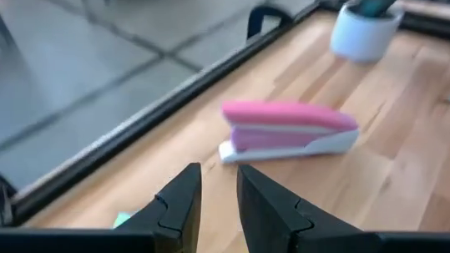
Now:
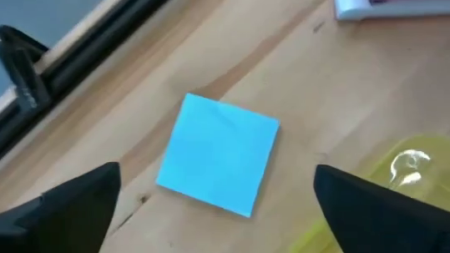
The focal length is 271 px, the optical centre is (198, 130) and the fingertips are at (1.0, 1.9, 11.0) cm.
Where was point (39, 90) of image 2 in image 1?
[7, 214]
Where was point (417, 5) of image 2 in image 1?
[263, 153]
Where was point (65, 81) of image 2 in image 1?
[27, 210]
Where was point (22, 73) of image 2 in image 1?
out of view
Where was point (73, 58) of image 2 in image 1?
[35, 195]
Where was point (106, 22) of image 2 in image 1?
[60, 175]
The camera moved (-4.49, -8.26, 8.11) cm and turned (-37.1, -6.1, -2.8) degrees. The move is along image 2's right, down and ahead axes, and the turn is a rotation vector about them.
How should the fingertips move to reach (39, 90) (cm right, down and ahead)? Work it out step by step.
Match in image 1: (7, 214)
Lens distortion: small
With the camera's turn undone = (7, 214) rotated by (37.1, 6.1, 2.8) degrees = (44, 24)
Disparity in y = 24 − 90 = -66 px
Pixels from centre = 24 − 130 = -106 px
Depth = (focal length × move down − pixels from centre × move ahead) ÷ disparity = (271 × (-8.26) − (-106) × 8.11) ÷ (-66) = (-2238.46 − (-859.66)) ÷ (-66) = -1378.8 ÷ (-66) = 20.9 cm
Right of the camera = (x − centre x) × depth ÷ focal length = (39 − 198) × 20.9 ÷ 271 = -12.3 cm
Down from the camera = (y − centre y) × depth ÷ focal length = (90 − 130) × 20.9 ÷ 271 = -3.1 cm
Offset = (right, down, depth) − fingertips = (-12.3, -3.1, 20.9) − (1.0, 1.9, 11.0) = (-13.3, -5.0, 9.9) cm
Between the fingers? no
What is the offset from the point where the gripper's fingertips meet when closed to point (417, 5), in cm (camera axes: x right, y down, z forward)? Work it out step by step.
Match in image 1: (263, 153)
Lens distortion: small
With the camera's turn undone = (263, 153) rotated by (37.1, 6.1, 2.8) degrees = (314, -39)
Disparity in x = 314 − 417 = -103 px
Pixels from centre = 314 − 198 = 116 px
Depth = (focal length × move right − pixels from centre × move ahead) ÷ disparity = (271 × (-4.49) − 116 × 8.11) ÷ (-103) = (-1216.79 − 940.76) ÷ (-103) = -2157.55 ÷ (-103) = 20.9 cm
Right of the camera ≈ 17.0 cm
Down from the camera ≈ -9.8 cm
Offset = (right, down, depth) − fingertips = (17.0, -9.8, 20.9) − (1.0, 1.9, 11.0) = (16.0, -11.7, 9.9) cm
Between the fingers? no
